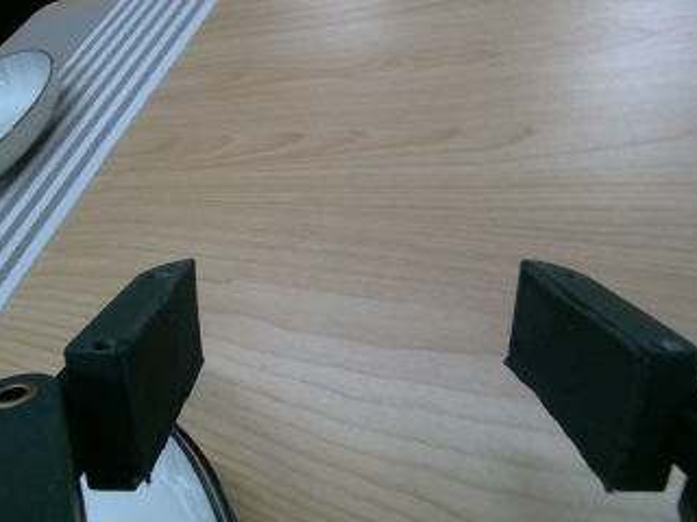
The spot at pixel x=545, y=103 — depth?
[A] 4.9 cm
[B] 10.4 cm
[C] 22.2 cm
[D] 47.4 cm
C

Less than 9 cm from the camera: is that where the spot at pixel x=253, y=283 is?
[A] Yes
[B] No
B

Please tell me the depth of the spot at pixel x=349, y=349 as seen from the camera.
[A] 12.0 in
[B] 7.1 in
B

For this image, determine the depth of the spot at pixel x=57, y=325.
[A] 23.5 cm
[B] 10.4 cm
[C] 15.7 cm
A

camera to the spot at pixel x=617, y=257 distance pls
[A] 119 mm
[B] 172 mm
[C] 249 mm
B

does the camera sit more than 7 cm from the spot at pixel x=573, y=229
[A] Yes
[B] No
A

